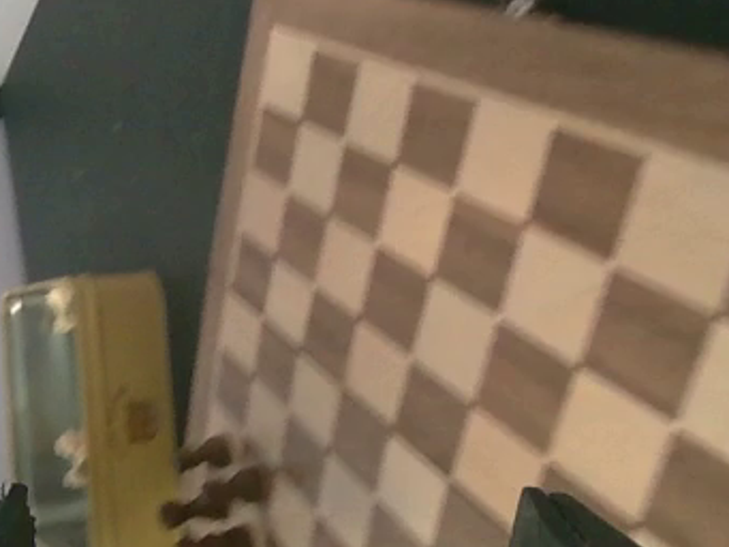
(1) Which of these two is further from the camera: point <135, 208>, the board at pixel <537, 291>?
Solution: point <135, 208>
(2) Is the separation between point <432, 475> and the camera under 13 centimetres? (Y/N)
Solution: N.
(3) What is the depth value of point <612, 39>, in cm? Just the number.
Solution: 22.5
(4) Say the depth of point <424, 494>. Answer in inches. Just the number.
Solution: 11.4
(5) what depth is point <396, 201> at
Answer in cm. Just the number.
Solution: 29.4
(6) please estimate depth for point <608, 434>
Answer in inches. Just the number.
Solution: 9.1
